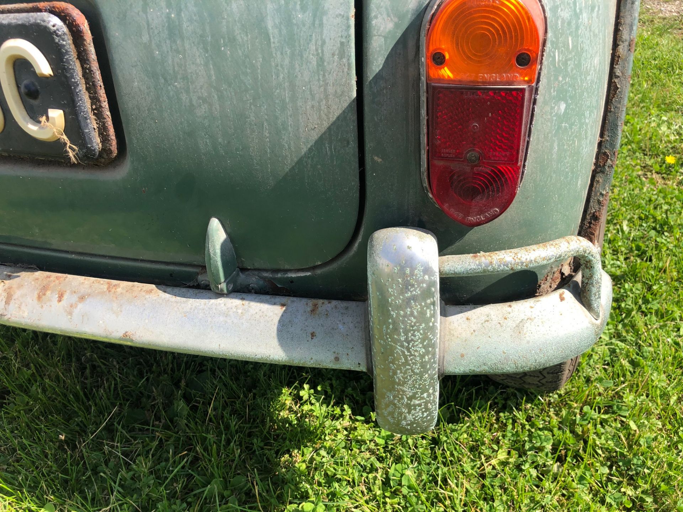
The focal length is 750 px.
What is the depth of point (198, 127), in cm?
73.1
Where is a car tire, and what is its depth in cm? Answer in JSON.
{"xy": [541, 377], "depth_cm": 97.3}
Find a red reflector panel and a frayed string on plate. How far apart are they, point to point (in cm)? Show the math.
Red reflector panel: pixel (476, 149), depth ≈ 67.1 cm
Frayed string on plate: pixel (62, 139), depth ≈ 74.5 cm
Gap across the image ≈ 39.8 cm
Depth gap = 74.5 - 67.1 = 7.4 cm
Total distance = √(gap across the image² + depth gap²) = √(39.8² + 7.4²) = 40.5 cm
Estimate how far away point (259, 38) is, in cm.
68.8
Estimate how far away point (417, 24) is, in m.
0.656
